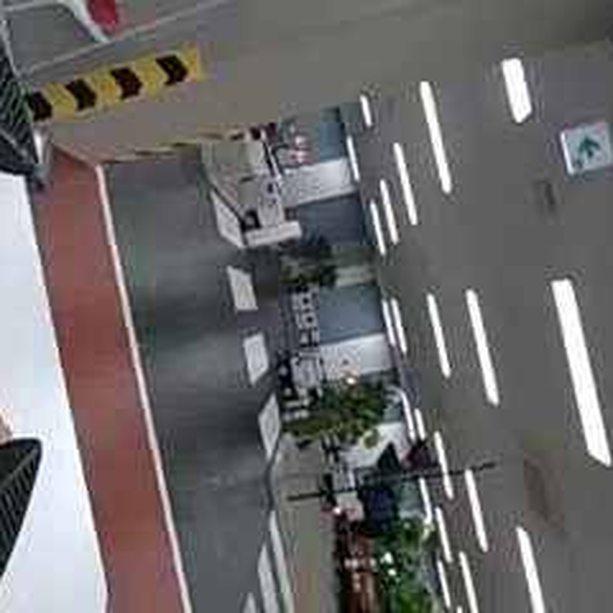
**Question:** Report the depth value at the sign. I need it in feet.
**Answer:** 9.1

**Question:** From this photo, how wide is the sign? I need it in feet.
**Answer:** 0.7

